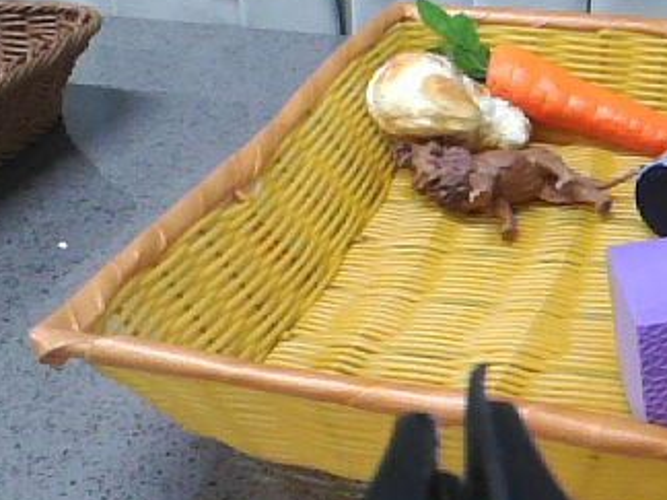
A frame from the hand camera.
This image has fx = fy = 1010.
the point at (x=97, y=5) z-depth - 871 mm
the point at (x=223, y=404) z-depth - 331 mm
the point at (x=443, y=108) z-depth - 507 mm
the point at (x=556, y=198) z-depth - 526 mm
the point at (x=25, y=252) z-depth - 539 mm
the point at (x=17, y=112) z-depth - 599 mm
